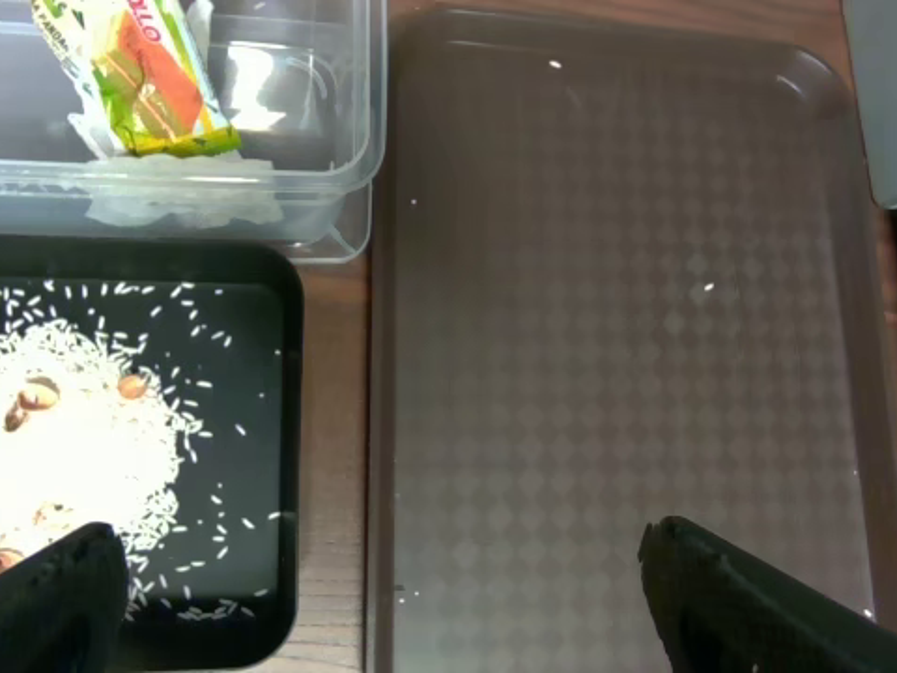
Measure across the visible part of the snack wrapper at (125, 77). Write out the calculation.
Actual size: about 5.5 cm
Opposite edges: (81, 95), (196, 50)
Size in the image = sqrt((196 - 81)^2 + (95 - 50)^2) = 123 px
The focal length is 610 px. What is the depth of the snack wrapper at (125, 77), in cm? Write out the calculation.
Depth = focal length * actual size / size in the image = 610 * 5.5 / 123 = 27.3 cm
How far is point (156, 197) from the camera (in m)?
0.247
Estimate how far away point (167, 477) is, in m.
0.298
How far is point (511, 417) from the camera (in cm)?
32.5
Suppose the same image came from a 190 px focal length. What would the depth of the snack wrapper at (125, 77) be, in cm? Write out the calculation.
Depth = focal length * actual size / size in the image = 190 * 5.5 / 123 = 8.5 cm
